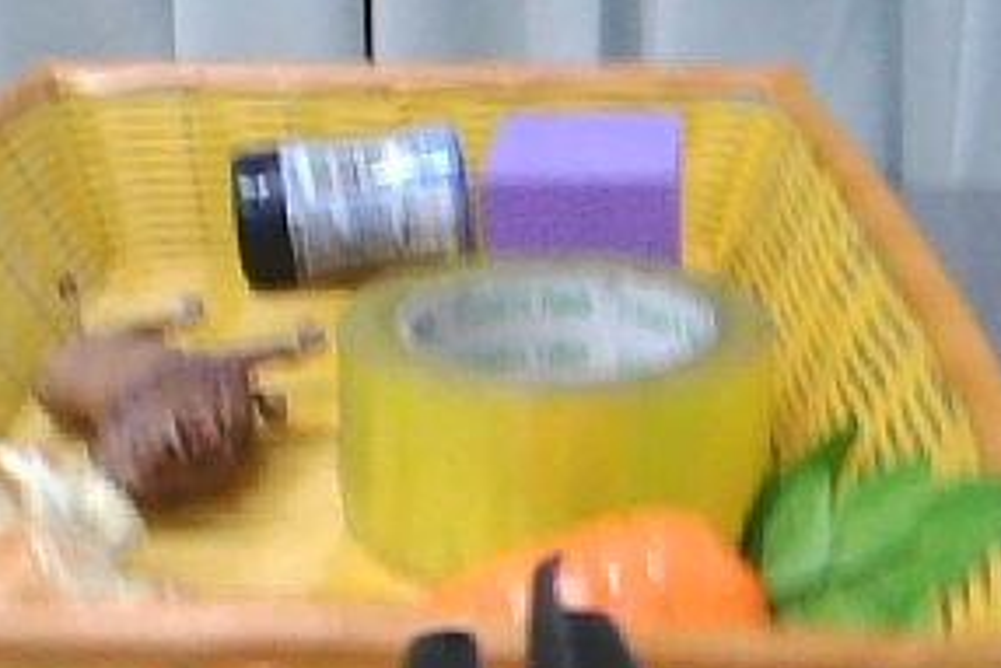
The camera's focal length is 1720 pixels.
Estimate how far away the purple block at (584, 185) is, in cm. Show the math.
True span ≈ 5.9 cm
Edge pixels: (484, 185), (680, 185)
Apparent span = 680 − 484 = 196 px
Depth = focal length × true span / apparent span = 1720 × 5.9 / 196 = 51.8 cm
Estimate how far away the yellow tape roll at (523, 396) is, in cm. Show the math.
True span ≈ 10.6 cm
Edge pixels: (340, 439), (772, 370)
Apparent span = √((772 − 340)² + (439 − 370)²) = 437 px
Depth = focal length × true span / apparent span = 1720 × 10.6 / 437 = 41.7 cm
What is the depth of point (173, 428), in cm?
43.3
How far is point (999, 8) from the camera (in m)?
0.756
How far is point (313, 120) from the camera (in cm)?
63.1
